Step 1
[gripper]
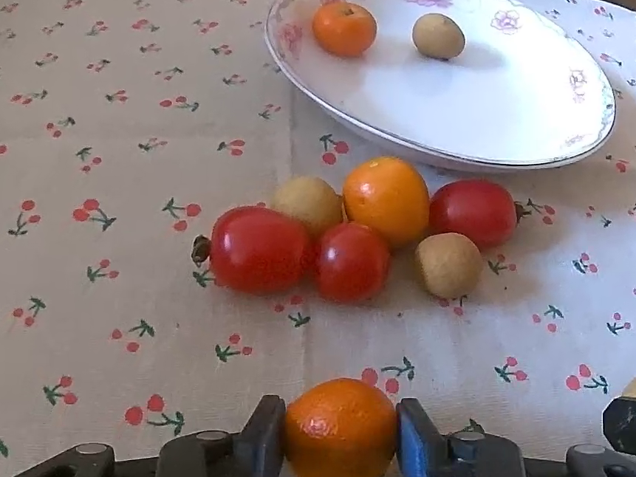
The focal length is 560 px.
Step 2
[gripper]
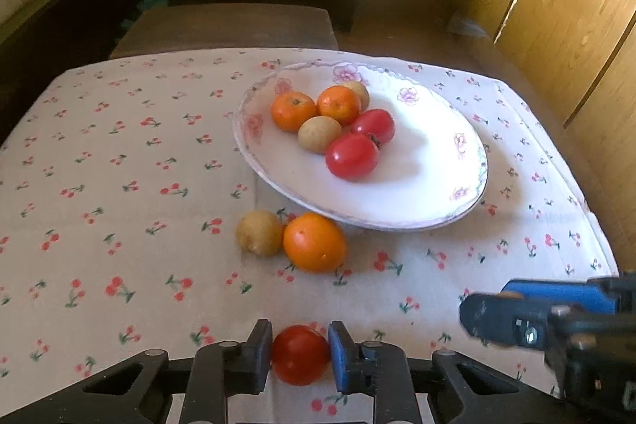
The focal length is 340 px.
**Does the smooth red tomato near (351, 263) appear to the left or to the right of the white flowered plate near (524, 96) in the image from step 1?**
left

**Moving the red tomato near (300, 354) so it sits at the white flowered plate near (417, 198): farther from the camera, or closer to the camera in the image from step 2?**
farther

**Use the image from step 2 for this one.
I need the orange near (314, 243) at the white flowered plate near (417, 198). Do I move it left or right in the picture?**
right

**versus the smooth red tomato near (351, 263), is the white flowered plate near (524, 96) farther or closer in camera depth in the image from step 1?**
farther

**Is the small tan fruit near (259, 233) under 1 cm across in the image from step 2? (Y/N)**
N.

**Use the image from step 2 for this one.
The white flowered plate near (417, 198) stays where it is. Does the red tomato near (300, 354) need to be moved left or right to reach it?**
right

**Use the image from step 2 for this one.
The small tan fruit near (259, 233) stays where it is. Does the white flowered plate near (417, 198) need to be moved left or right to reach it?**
left

